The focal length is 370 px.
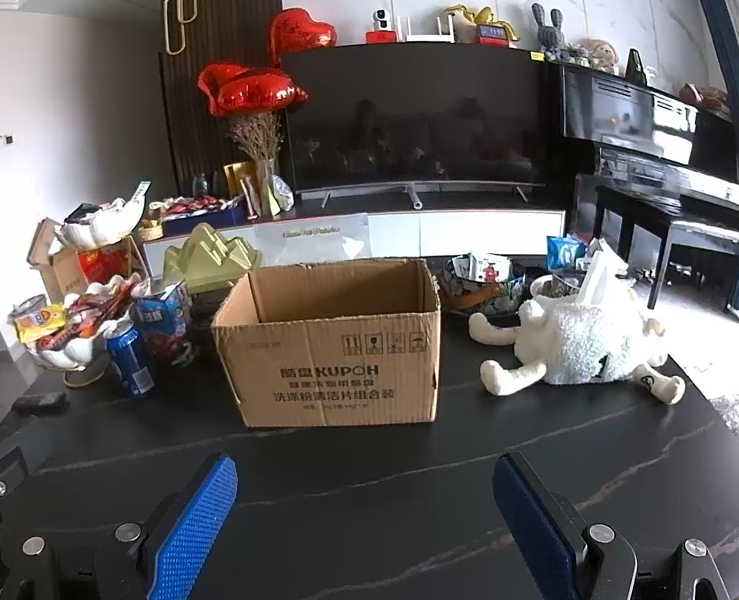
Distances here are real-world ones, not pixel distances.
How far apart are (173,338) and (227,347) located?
0.765 feet

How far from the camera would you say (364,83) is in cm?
151.4

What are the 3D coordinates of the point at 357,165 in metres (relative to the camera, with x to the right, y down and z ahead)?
(-0.054, -0.648, 1.713)

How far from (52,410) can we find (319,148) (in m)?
1.54

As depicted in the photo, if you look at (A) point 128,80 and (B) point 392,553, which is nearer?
(B) point 392,553

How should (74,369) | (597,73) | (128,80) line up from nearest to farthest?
(74,369) < (597,73) < (128,80)

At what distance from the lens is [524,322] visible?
1.601ft

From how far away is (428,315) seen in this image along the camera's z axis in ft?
1.14

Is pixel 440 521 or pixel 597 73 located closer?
pixel 440 521

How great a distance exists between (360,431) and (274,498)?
0.429 feet

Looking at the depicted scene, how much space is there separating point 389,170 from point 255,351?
5.036ft

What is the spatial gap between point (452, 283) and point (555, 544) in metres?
0.58

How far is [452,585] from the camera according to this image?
0.24 metres

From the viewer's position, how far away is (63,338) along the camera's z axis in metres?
0.48

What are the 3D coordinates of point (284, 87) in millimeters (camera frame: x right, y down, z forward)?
(-340, -889, 1331)

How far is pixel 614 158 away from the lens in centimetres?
121.5

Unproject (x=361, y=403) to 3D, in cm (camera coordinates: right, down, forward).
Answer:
(-0.8, 11.5, 40.3)

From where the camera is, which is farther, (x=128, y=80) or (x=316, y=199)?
(x=128, y=80)

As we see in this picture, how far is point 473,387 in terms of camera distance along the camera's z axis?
18.51 inches

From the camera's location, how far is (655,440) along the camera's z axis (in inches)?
13.45

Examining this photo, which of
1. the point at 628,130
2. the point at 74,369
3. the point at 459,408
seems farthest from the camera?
the point at 628,130

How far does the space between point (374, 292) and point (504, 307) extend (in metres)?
0.25

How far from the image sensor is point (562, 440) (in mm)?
371
